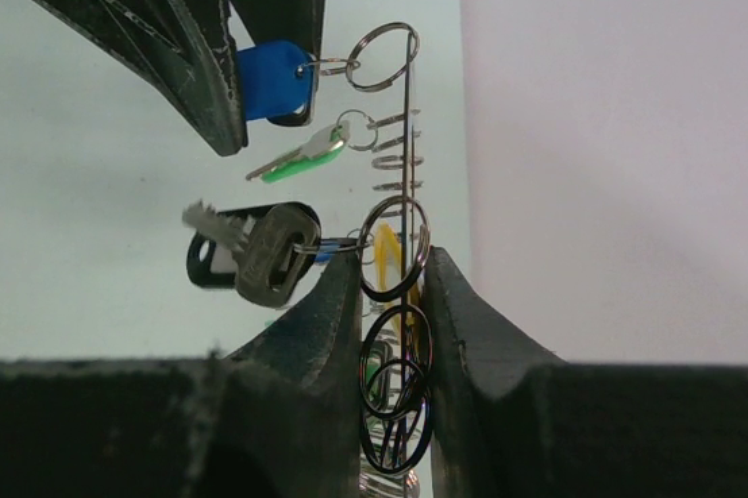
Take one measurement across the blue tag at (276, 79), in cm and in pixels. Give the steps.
Real span ≈ 2.1 cm
Endpoints: (272, 42), (281, 115)
Span in pixels = sqrt((281 - 272)^2 + (115 - 42)^2) = 74 px
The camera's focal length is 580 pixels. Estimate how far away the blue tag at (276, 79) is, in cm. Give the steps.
Distance from the camera = focal length * real span / span in pixels = 580 * 2.1 / 74 = 16.5 cm
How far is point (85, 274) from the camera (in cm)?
34.7
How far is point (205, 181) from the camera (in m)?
0.423
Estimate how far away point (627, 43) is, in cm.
66.5
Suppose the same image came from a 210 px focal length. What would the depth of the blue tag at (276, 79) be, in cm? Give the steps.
Distance from the camera = focal length * real span / span in pixels = 210 * 2.1 / 74 = 6.0 cm
